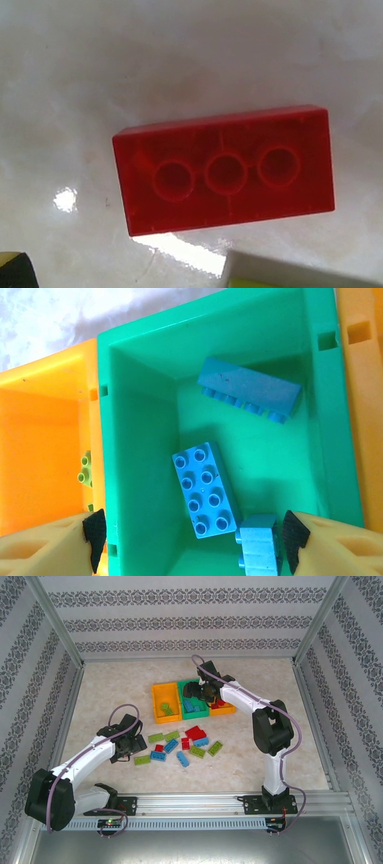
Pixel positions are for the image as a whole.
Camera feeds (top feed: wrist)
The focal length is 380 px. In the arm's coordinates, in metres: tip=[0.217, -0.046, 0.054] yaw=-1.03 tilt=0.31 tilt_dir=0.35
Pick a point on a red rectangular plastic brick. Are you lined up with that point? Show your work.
Red rectangular plastic brick: at (225, 170)
Going straight down, the gripper lands at: (212, 233)
Error right in the image ~ 0.004 m
Error up in the image ~ 0.020 m
Image right, in the arm's axes = (cos(yaw), sin(yaw)) = (cos(-1.03), sin(-1.03)) = (0.515, -0.857)
Image up, in the arm's axes = (-sin(yaw), cos(yaw)) = (0.857, 0.515)
Move = error right * image right + error up * image up = 0.004 * (0.515, -0.857) + 0.020 * (0.857, 0.515) = (0.019, 0.007) m
Goal = tip + move = (0.217, -0.046) + (0.019, 0.007) = (0.236, -0.039) m
Length of the move = sqrt(0.019**2 + 0.007**2) = 0.02025 m
Lined up (within 0.02 m)? 0.02025 >= 0.02, so no
